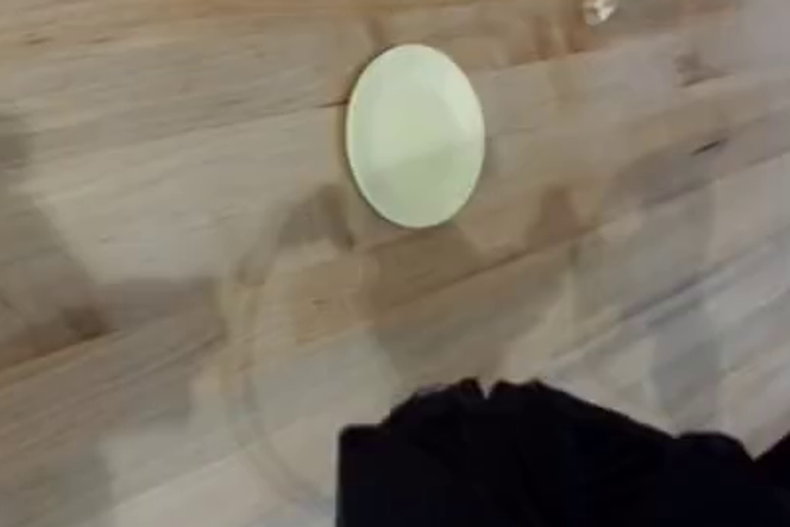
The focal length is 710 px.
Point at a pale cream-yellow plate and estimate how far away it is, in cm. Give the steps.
Location: (416, 118)
Endpoints: (416, 46), (416, 226)
Size in the image = 226 - 46 = 180 px
Real size ≈ 11.4 cm
Depth = focal length * real size / size in the image = 710 * 11.4 / 180 = 45.0 cm
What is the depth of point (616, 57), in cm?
57.1
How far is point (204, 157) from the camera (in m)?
0.396
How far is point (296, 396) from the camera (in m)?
0.446
